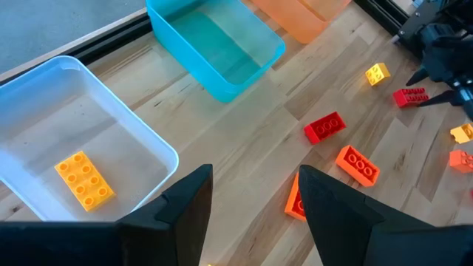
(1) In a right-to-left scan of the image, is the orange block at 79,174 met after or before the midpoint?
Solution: After
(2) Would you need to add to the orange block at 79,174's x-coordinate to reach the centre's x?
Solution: Yes
